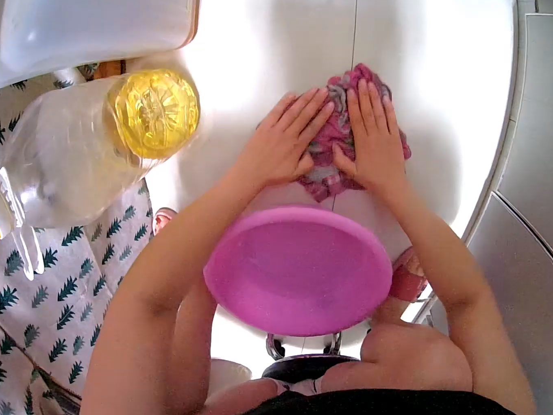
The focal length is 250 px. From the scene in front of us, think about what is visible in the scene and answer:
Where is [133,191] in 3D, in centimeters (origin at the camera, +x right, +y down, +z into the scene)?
(-27.8, -2.9, 42.8)

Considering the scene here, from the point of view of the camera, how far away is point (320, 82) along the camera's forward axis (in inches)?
13.21

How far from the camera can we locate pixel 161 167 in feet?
1.458

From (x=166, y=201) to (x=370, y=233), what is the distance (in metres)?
0.398

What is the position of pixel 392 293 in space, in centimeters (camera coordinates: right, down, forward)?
(26.0, 19.7, 50.0)

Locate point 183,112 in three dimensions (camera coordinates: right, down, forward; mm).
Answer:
(-151, -151, 362)

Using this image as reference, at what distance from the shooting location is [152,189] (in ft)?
1.564

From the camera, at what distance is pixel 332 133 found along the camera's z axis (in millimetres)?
363

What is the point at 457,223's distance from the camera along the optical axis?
1.400 ft

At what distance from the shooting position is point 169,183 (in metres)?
0.464

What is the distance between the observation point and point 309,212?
0.361 metres

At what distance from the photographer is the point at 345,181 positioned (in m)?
0.415

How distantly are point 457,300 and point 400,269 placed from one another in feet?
0.782

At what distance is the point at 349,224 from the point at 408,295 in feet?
0.961

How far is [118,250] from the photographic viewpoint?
409 mm
